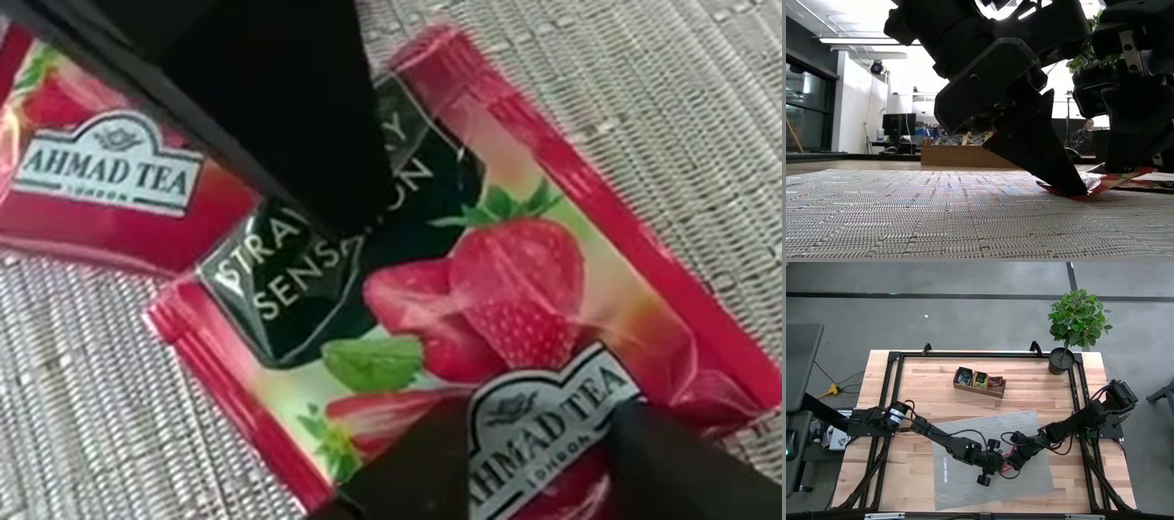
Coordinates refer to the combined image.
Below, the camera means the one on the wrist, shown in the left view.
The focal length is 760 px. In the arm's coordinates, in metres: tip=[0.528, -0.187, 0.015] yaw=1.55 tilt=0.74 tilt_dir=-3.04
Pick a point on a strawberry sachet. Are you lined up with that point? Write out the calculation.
Strawberry sachet: pixel (483, 329)
Spot straight below the gripper: (559, 445)
Gap right in the picture ≈ -0.010 m
Gap up in the picture ≈ 0.015 m
Picture right, in the arm's axes = (cos(yaw), sin(yaw)) = (cos(1.55), sin(1.55)) = (0.021, 1.000)
Picture up, in the arm's axes = (-sin(yaw), cos(yaw)) = (-1.000, 0.021)
Move = gap right * picture right + gap up * picture up = -0.010 * (0.021, 1.000) + 0.015 * (-1.000, 0.021) = (-0.015, -0.010) m
Goal = tip + move = (0.528, -0.187) + (-0.015, -0.010) = (0.513, -0.197) m
Length of the move = sqrt((-0.015)^2 + (-0.010)^2) = 0.018 m
Lined up (within 0.02 m)? 0.018 < 0.02, so yes
